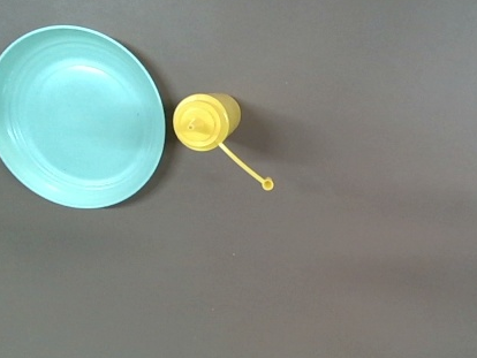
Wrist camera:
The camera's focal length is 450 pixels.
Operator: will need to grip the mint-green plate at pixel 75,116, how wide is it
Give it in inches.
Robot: 7.9in
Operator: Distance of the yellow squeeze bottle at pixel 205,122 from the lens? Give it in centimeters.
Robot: 37.0cm
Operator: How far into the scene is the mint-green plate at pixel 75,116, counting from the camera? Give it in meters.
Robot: 0.508m
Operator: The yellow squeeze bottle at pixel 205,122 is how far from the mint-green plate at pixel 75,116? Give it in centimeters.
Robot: 22.7cm
